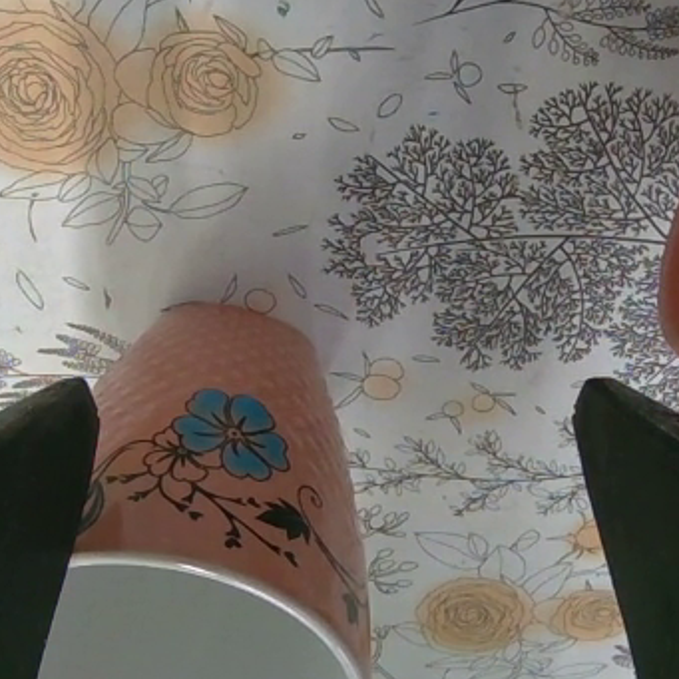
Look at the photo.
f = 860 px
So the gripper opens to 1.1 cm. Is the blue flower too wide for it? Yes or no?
yes

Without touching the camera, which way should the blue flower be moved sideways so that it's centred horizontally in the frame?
right

